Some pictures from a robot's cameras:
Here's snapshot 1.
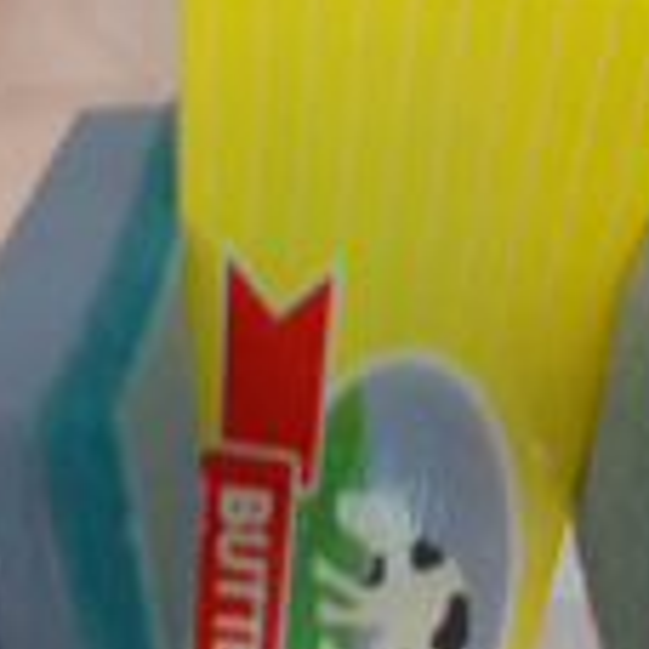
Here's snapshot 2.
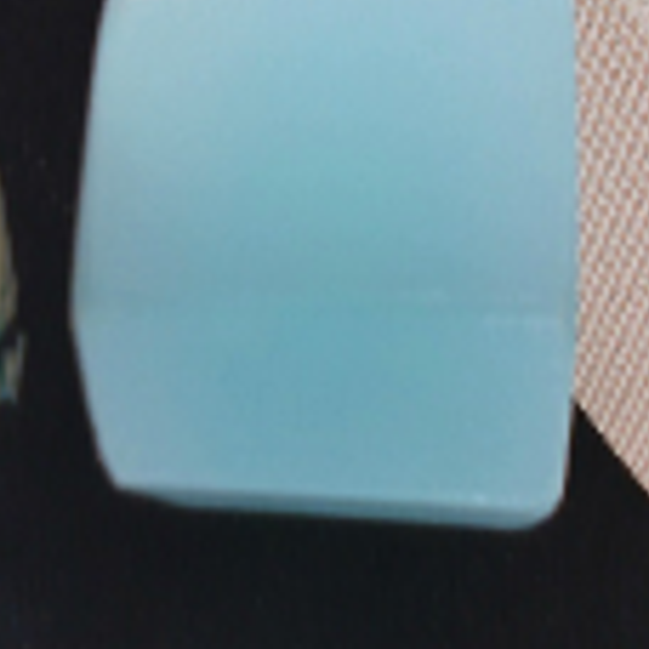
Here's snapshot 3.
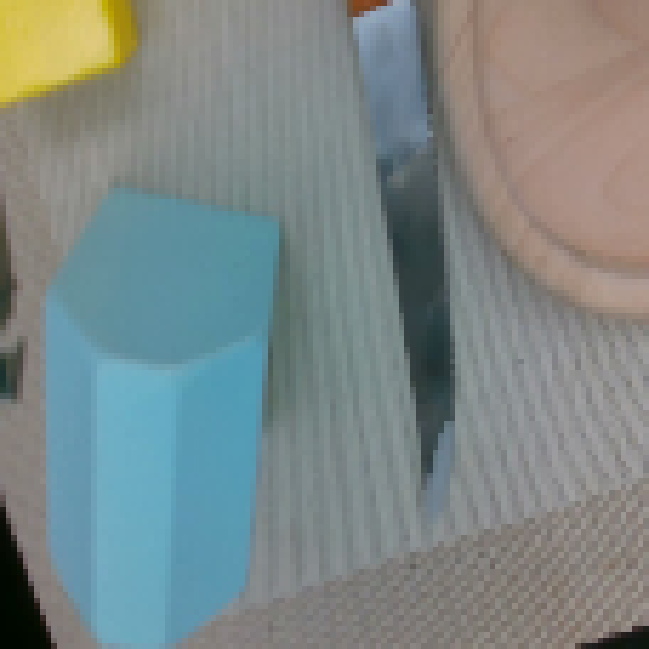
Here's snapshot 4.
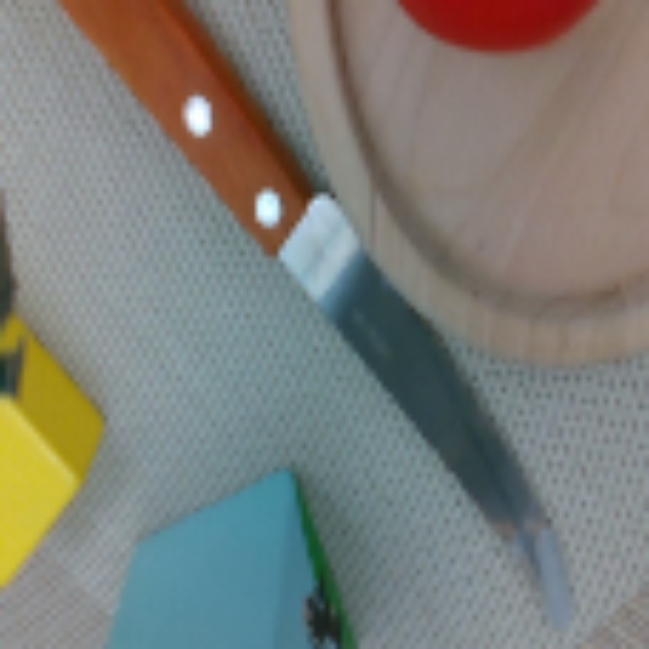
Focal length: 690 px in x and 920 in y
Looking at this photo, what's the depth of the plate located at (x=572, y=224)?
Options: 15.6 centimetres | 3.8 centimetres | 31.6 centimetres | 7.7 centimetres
15.6 centimetres
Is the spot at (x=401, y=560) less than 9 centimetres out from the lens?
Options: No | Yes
No
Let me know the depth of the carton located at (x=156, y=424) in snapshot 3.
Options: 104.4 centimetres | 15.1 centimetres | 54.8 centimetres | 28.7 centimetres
15.1 centimetres
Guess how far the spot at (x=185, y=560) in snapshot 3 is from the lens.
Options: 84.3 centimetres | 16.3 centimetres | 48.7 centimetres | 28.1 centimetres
16.3 centimetres
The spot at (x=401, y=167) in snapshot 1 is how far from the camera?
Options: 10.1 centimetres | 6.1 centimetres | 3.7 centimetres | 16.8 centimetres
6.1 centimetres
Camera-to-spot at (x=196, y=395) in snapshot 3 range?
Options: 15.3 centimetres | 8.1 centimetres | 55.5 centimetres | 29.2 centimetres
15.3 centimetres
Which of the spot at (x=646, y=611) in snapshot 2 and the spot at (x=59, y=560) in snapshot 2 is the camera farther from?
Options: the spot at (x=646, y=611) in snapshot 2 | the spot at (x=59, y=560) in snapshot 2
the spot at (x=646, y=611) in snapshot 2
